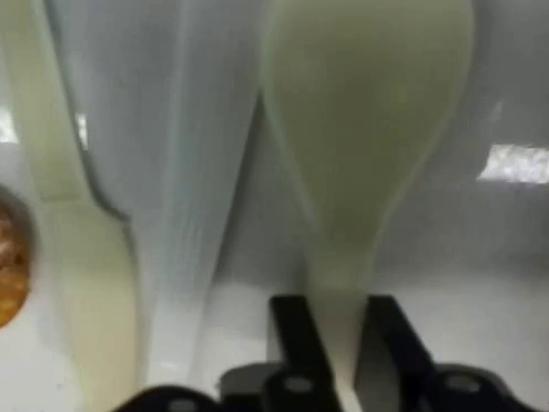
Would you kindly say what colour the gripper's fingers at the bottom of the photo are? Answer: The gripper's fingers are black.
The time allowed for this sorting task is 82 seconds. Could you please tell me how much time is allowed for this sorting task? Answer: The time allowed for this sorting task is 82 seconds.
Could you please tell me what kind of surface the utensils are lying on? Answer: A shiny, whitish-grey surface.
Who is nearer to the camera, the point at 544,229 or the point at 389,363? Answer: point at 389,363
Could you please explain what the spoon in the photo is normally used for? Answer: A spoon is normally used for scooping, stirring or eating food.
